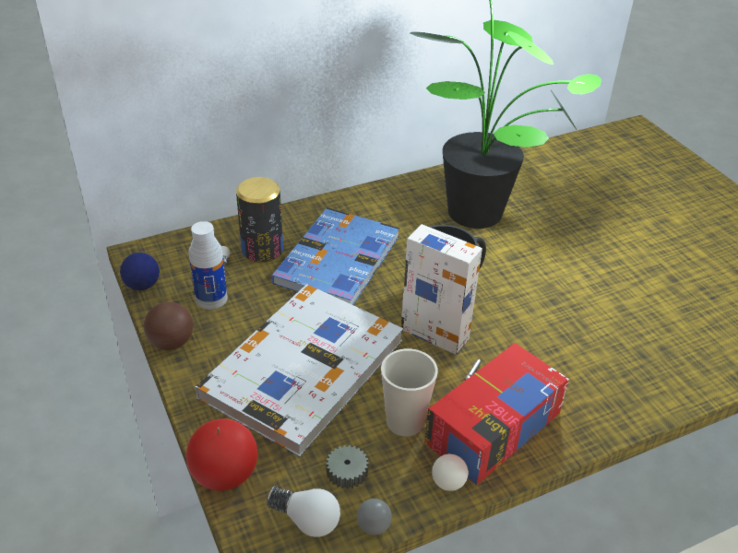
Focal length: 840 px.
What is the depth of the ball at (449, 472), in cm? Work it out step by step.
Actual size ≈ 4.1 cm
Endpoints: (449, 454), (449, 490)
Size in the image = 490 - 454 = 36 px
Depth = focal length * actual size / size in the image = 840 * 4.1 / 36 = 95.7 cm
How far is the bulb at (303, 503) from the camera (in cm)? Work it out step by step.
Actual size ≈ 7.4 cm
Endpoints: (284, 489), (335, 526)
Size in the image = sqrt((335 - 284)^2 + (526 - 489)^2) = 63 px
Depth = focal length * actual size / size in the image = 840 * 7.4 / 63 = 98.7 cm
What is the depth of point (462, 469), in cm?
99.1
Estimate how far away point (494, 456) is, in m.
1.013
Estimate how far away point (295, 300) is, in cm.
122.7
